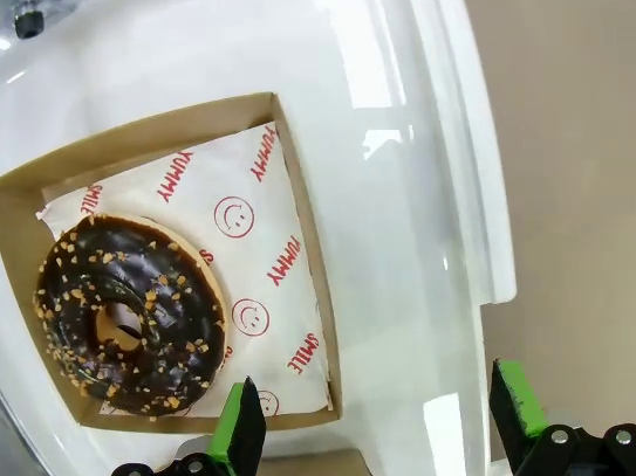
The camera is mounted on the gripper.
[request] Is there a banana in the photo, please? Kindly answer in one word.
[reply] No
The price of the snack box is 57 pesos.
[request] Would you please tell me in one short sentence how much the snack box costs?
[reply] The snack box costs 57 pesos.
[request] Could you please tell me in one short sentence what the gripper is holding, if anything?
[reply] The gripper is not holding anything.
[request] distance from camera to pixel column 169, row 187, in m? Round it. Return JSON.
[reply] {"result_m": 0.17}
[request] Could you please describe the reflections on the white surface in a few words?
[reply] Bright, glossy light reflections.
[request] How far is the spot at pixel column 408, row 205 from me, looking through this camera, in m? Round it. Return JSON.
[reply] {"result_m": 0.17}
